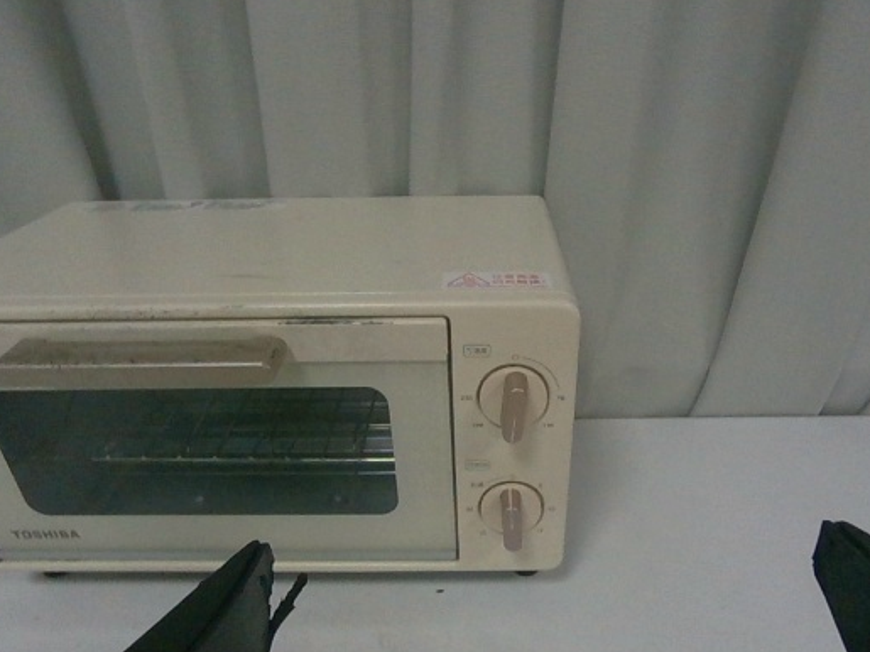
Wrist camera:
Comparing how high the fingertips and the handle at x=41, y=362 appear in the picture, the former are lower.
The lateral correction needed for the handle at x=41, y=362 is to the left.
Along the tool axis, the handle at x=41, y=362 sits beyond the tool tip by 19.9 cm.
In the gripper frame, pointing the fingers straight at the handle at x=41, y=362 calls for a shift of 20.5 cm to the left and 7.2 cm down.
